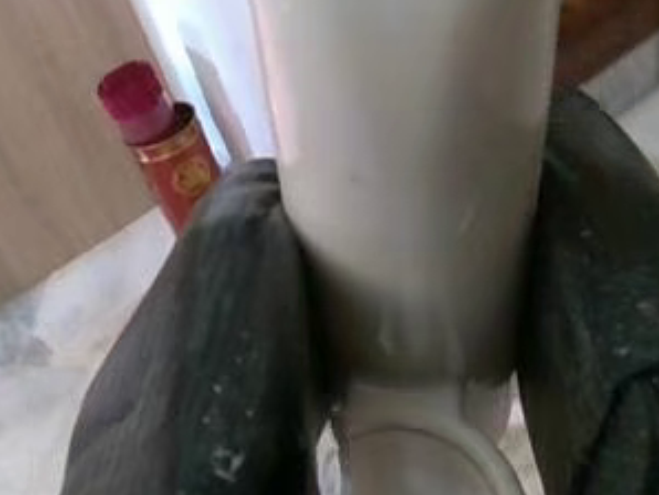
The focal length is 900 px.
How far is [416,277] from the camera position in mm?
71

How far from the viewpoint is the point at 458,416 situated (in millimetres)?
78

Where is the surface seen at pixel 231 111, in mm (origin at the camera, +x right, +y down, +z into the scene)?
(-132, -183, 1193)

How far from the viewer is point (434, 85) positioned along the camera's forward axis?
0.061 meters

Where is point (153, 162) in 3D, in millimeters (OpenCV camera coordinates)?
(-235, -114, 1193)

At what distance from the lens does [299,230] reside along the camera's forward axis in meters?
0.074

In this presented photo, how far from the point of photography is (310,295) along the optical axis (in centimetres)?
7.5

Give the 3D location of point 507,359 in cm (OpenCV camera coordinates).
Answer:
(1.5, 1.0, 7.9)

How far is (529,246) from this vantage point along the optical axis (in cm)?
7.3

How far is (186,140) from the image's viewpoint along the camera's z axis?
1.190 metres

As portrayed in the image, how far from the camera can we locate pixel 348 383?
8.0 centimetres

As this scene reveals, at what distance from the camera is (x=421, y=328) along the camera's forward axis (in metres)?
0.074
